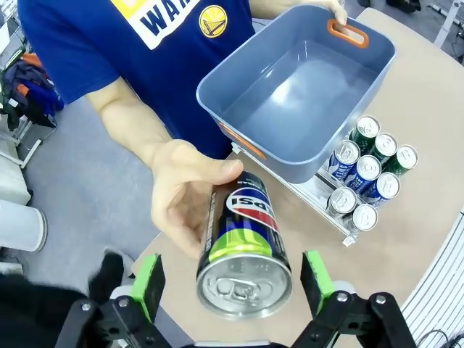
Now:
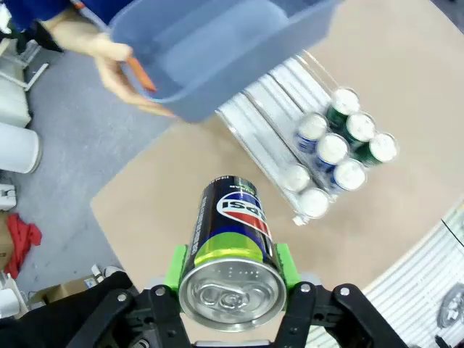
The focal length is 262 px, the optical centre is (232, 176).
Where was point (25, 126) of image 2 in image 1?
[26, 204]
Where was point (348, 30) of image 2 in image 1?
hidden
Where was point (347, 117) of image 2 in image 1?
[374, 139]
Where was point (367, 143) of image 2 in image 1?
[394, 156]
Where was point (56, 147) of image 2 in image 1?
[62, 224]
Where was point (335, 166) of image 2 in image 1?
[374, 181]
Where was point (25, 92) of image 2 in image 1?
[21, 169]
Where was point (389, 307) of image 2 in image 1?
[434, 301]
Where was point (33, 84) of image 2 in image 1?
[29, 161]
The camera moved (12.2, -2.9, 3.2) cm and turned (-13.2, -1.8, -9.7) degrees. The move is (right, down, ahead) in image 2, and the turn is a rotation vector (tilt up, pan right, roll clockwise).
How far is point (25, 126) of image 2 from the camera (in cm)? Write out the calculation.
Same point in image 1: (26, 204)
Lens distortion: too large to triangulate
Depth by eye ≈ 198.3 cm
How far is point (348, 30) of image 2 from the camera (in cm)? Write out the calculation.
Same point in image 1: hidden, so can't triangulate
Depth by eye ≈ 55.1 cm
